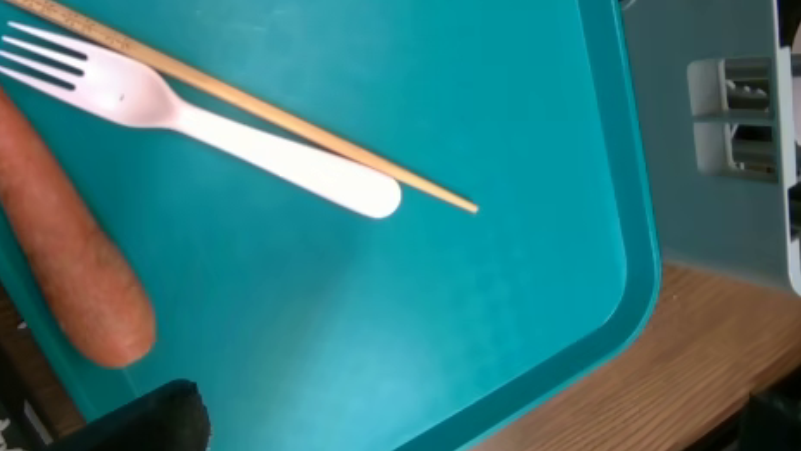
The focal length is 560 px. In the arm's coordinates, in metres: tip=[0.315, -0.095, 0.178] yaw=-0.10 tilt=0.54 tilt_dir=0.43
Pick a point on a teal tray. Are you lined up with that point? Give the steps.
Teal tray: pixel (409, 18)
Spot straight below the gripper: (286, 216)
Error right in the image ≈ 0.061 m
Error up in the image ≈ 0.091 m
Image right, in the arm's axes = (cos(yaw), sin(yaw)) = (cos(-0.10), sin(-0.10)) = (0.995, -0.100)
Image up, in the arm's axes = (-sin(yaw), cos(yaw)) = (0.100, 0.995)
Move = error right × image right + error up × image up = 0.061 × (0.995, -0.100) + 0.091 × (0.100, 0.995) = (0.070, 0.084) m
New position = tip + move = (0.315, -0.095) + (0.070, 0.084) = (0.385, -0.011) m
Distance to move = √(0.070² + 0.084²) = 0.109 m
Lined up (within 0.02 m)? 0.109 ≥ 0.02, so no
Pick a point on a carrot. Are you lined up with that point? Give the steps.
Carrot: pixel (95, 296)
Spot straight below the gripper: (286, 216)
Error right in the image ≈ -0.072 m
Error up in the image ≈ -0.020 m
Image right, in the arm's axes = (cos(yaw), sin(yaw)) = (cos(-0.10), sin(-0.10)) = (0.995, -0.100)
Image up, in the arm's axes = (-sin(yaw), cos(yaw)) = (0.100, 0.995)
Move = error right × image right + error up × image up = -0.072 × (0.995, -0.100) + (-0.020) × (0.100, 0.995) = (-0.074, -0.013) m
New position = tip + move = (0.315, -0.095) + (-0.074, -0.013) = (0.241, -0.108) m
Distance to move = √((-0.074)² + (-0.013)²) = 0.075 m
Lined up (within 0.02 m)? 0.075 ≥ 0.02, so no
